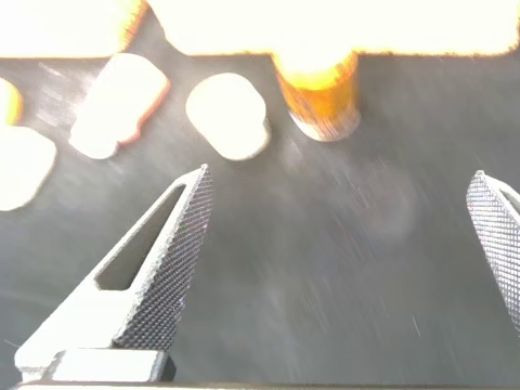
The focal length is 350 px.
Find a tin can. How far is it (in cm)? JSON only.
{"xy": [317, 72], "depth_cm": 27.2}
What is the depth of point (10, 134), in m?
0.41
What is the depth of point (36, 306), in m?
0.32
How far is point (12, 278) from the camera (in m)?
0.33
